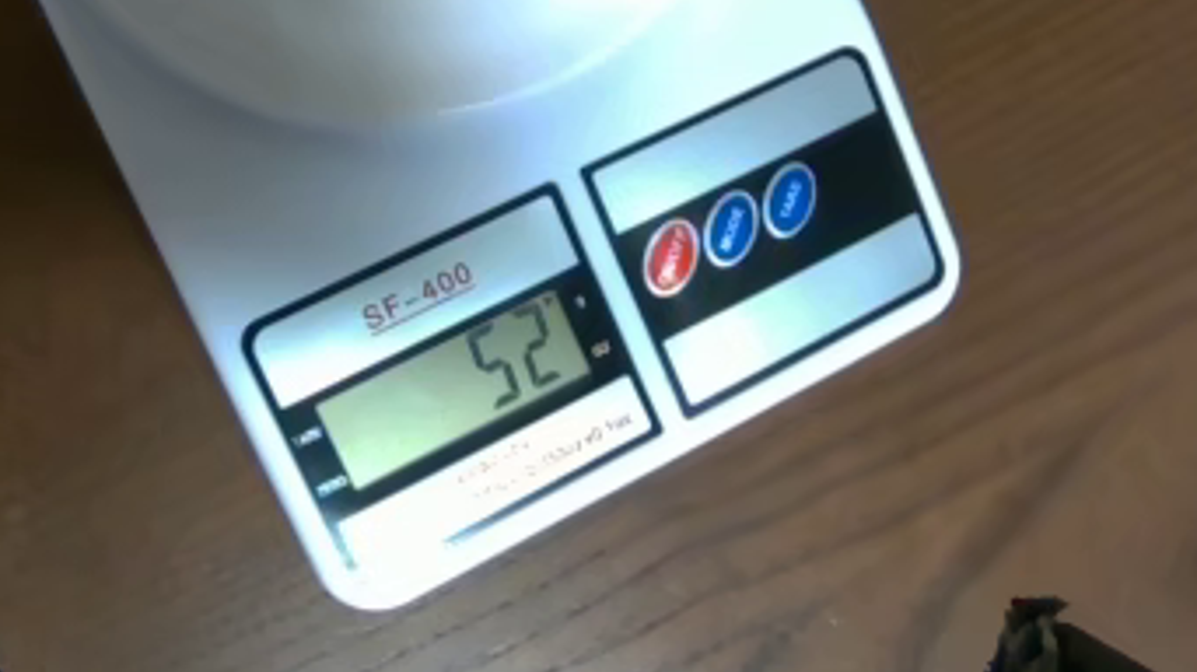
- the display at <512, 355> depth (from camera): 23 cm
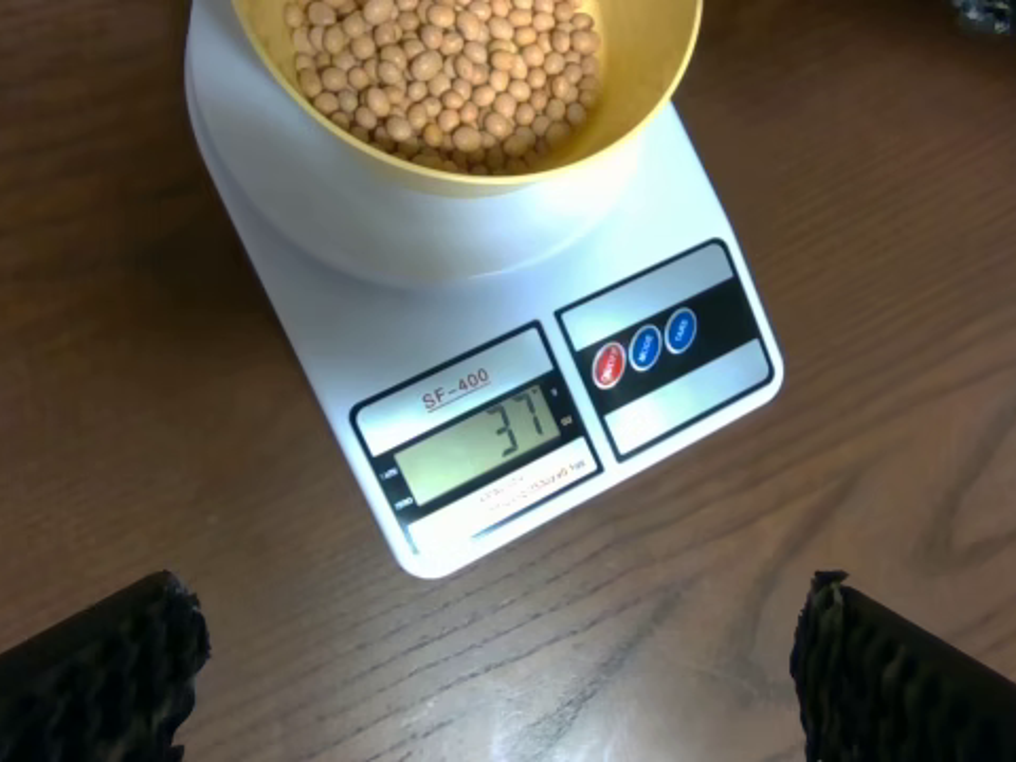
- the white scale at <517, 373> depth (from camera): 22 cm
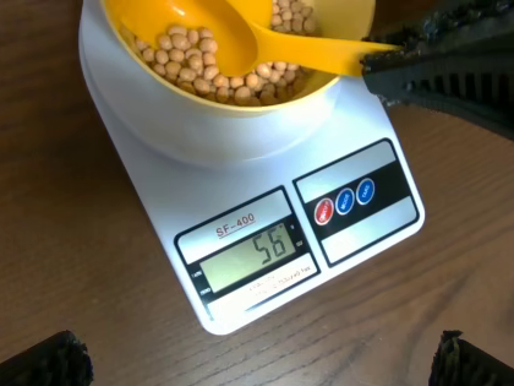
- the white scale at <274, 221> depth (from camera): 23 cm
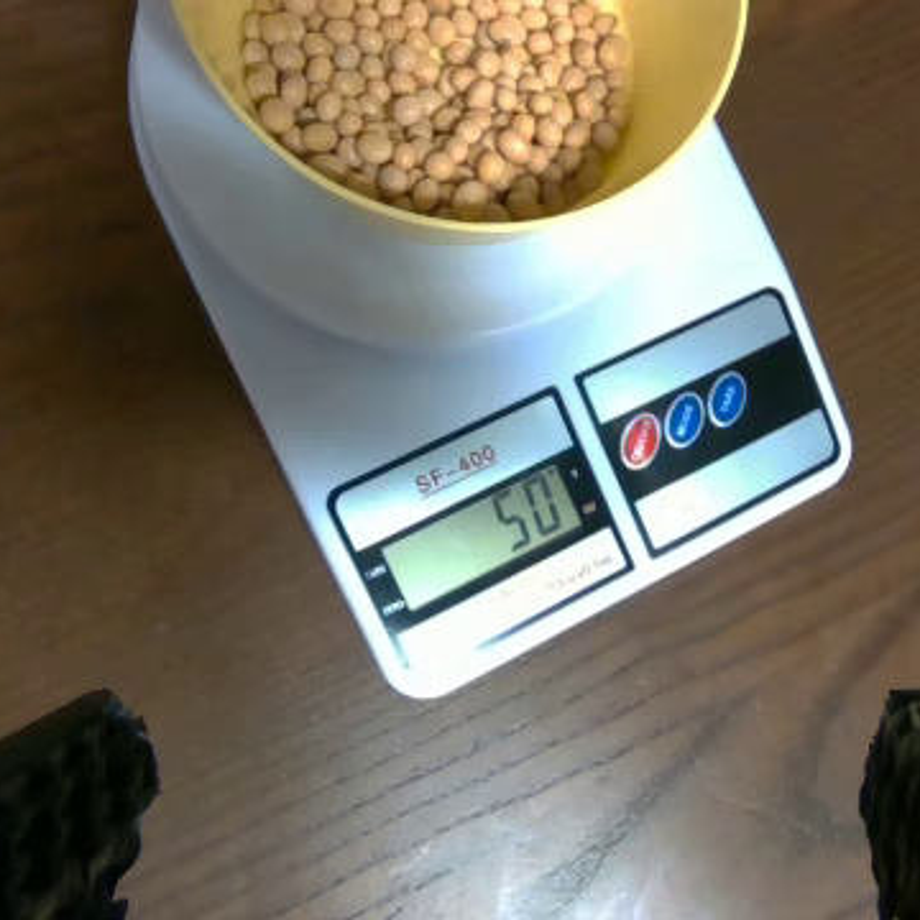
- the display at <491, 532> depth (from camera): 22 cm
